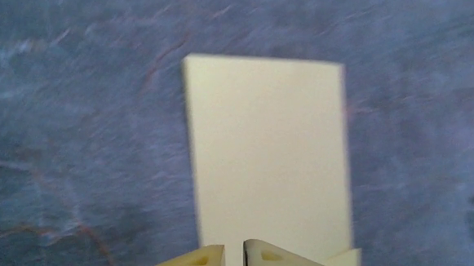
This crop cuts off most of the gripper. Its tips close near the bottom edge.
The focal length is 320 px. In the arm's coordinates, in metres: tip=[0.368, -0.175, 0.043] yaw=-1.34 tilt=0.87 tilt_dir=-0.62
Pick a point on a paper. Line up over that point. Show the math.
Paper: pixel (268, 155)
Going straight down, the gripper lands at: (179, 240)
Gap right in the image ≈ 0.046 m
Gap up in the image ≈ 0.031 m
Image right, in the arm's axes = (cos(yaw), sin(yaw)) = (cos(-1.34), sin(-1.34)) = (0.229, -0.973)
Image up, in the arm's axes = (-sin(yaw), cos(yaw)) = (0.973, 0.229)
Move = gap right × image right + gap up × image up = 0.046 × (0.229, -0.973) + 0.031 × (0.973, 0.229) = (0.041, -0.038) m
New position = tip + move = (0.368, -0.175) + (0.041, -0.038) = (0.409, -0.213) m
Distance to move = √(0.041² + (-0.038)²) = 0.056 m
Lined up to begin with (within 0.02 m)? 0.056 ≥ 0.02, so no
